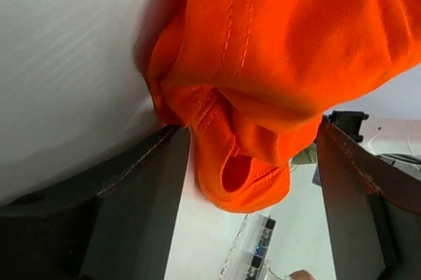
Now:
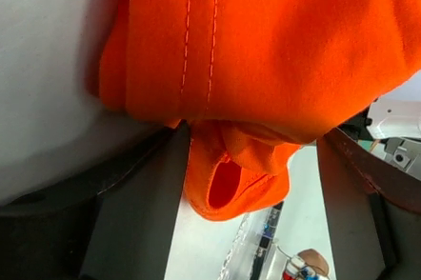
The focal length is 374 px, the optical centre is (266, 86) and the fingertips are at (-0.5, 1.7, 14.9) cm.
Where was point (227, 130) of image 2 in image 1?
[237, 118]
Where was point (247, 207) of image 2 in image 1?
[251, 200]
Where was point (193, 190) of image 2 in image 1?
[207, 175]
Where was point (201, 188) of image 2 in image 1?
[217, 172]
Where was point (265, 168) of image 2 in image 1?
[269, 158]
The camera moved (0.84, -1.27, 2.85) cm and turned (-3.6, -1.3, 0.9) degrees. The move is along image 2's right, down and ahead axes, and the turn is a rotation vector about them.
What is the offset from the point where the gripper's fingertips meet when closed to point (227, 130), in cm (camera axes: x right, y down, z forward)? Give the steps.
Match in image 1: (237, 118)
Lens distortion: small
Corrected for the turn = (237, 118) rotated by (3.6, 1.3, -0.9) degrees = (246, 95)
Shift in y = 95 - 130 = -35 px
Pixels from centre = 95 - 86 = 9 px
Depth = (focal length × move down - pixels from centre × move ahead) / shift = (374 × (-1.27) - 9 × 2.85) / (-35) = (-474.98 - 25.65) / (-35) = -500.63 / (-35) = 14.3 cm
Right of the camera = (x - centre x) × depth / focal length = (227 - 266) × 14.3 / 374 = -1.5 cm
Down from the camera = (y - centre y) × depth / focal length = (130 - 86) × 14.3 / 374 = 1.7 cm
Offset = (right, down, depth) - fingertips = (-1.5, 1.7, 14.3) - (-0.5, 1.7, 14.9) = (-1.0, 0.0, -0.6) cm
Between the fingers? yes
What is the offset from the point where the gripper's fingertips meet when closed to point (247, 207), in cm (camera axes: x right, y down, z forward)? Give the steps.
Match in image 1: (251, 200)
Lens distortion: small
Corrected for the turn = (251, 200) rotated by (3.6, 1.3, -0.9) degrees = (261, 175)
Shift in y = 175 - 207 = -32 px
Pixels from centre = 175 - 86 = 89 px
Depth = (focal length × move down - pixels from centre × move ahead) / shift = (374 × (-1.27) - 89 × 2.85) / (-32) = (-474.98 - 253.65) / (-32) = -728.63 / (-32) = 22.8 cm
Right of the camera = (x - centre x) × depth / focal length = (247 - 266) × 22.8 / 374 = -1.2 cm
Down from the camera = (y - centre y) × depth / focal length = (207 - 86) × 22.8 / 374 = 7.4 cm
Offset = (right, down, depth) - fingertips = (-1.2, 7.4, 22.8) - (-0.5, 1.7, 14.9) = (-0.7, 5.7, 7.9) cm
Between the fingers? no
